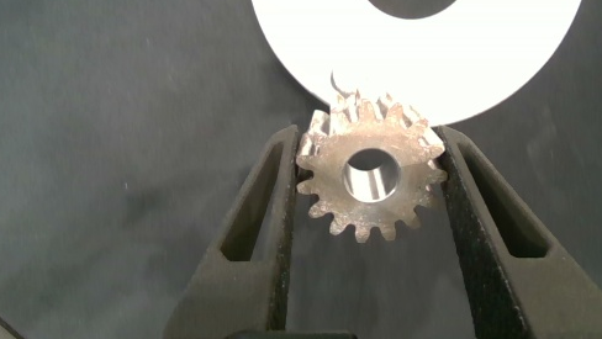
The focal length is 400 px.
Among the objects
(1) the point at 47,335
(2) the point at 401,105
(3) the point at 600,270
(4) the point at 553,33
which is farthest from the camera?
(1) the point at 47,335

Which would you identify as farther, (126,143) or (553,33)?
(126,143)

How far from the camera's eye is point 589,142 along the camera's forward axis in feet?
0.552

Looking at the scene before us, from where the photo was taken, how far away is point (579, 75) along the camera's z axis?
0.532 feet

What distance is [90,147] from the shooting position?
20.0 centimetres

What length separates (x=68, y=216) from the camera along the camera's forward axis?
0.211 m

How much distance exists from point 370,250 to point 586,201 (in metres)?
0.102

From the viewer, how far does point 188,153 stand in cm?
19.4

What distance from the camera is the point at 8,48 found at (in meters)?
0.193

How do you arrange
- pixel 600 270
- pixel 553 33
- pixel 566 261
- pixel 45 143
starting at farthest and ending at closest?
1. pixel 45 143
2. pixel 600 270
3. pixel 553 33
4. pixel 566 261

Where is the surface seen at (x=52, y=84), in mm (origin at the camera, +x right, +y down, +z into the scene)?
(-116, -40, 194)

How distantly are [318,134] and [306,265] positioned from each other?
113 mm

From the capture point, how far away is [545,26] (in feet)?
0.509

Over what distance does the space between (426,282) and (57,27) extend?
0.210 m

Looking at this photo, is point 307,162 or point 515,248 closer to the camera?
point 515,248

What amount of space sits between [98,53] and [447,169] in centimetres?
16.4

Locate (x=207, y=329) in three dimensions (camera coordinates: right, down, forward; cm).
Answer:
(-1.5, 2.6, 6.6)

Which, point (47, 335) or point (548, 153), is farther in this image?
point (47, 335)

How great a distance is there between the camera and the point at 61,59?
7.51 inches

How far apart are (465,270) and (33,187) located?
20.8 cm

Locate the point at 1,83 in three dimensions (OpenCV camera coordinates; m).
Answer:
(-0.141, -0.041, 0.197)

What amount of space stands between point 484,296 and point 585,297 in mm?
19

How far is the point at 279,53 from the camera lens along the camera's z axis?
172mm
